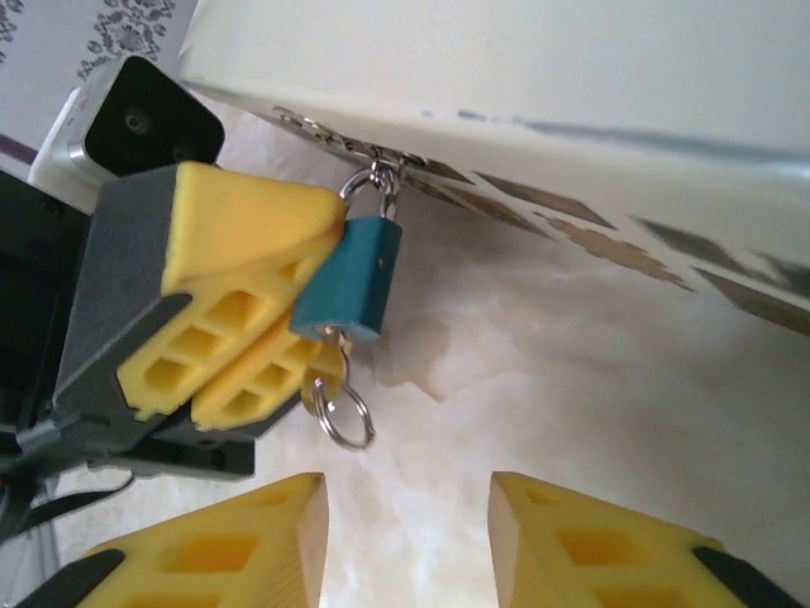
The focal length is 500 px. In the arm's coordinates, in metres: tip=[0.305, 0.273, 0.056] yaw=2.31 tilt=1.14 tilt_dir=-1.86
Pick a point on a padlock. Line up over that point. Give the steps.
Padlock: pixel (344, 298)
Spot straight below the gripper: (544, 506)
Error right in the image ≈ -0.001 m
Error up in the image ≈ 0.037 m
Image right, in the arm's axes = (cos(yaw), sin(yaw)) = (cos(2.31), sin(2.31)) = (-0.674, 0.739)
Image up, in the arm's axes = (-sin(yaw), cos(yaw)) = (-0.739, -0.674)
Move = error right × image right + error up × image up = -0.001 × (-0.674, 0.739) + 0.037 × (-0.739, -0.674) = (-0.027, -0.026) m
Target = tip + move = (0.305, 0.273) + (-0.027, -0.026) = (0.278, 0.247) m
Distance to move = √((-0.027)² + (-0.026)²) = 0.037 m
Lined up to begin with (within 0.02 m)? 0.037 ≥ 0.02, so no
